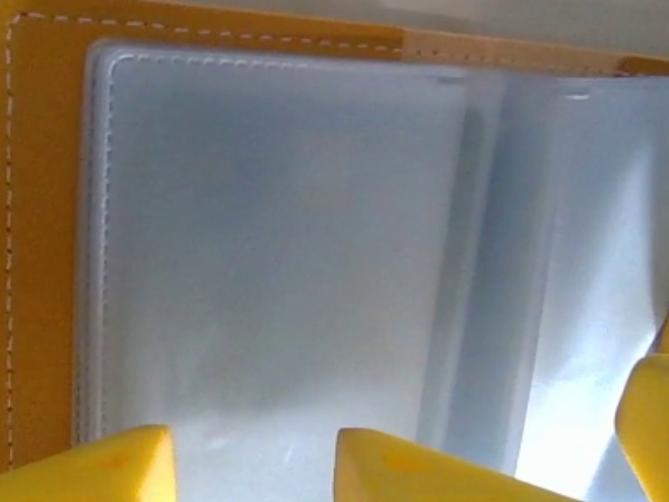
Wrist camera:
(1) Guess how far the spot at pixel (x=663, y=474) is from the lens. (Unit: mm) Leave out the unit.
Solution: 105
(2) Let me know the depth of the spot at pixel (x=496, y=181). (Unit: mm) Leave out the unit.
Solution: 109
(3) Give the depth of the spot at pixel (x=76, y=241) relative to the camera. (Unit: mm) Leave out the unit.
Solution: 86
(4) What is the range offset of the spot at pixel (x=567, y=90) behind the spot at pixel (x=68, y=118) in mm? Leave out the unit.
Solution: 26
